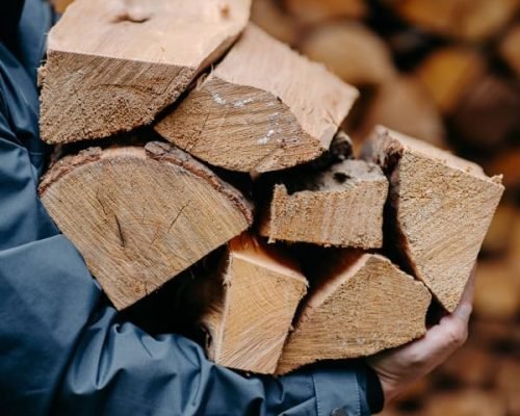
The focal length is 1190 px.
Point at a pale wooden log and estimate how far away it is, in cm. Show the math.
Pixel: (141, 213)
Opposite edges: (42, 201), (250, 224)
Size in the image = √((250 − 42)² + (224 − 201)²) = 209 px
Physical size ≈ 14.0 cm
Depth = focal length × physical size / size in the image = 1190 × 14.0 / 209 = 79.7 cm
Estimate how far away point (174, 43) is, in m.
0.807
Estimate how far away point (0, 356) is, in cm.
76.2
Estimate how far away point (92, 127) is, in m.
0.788
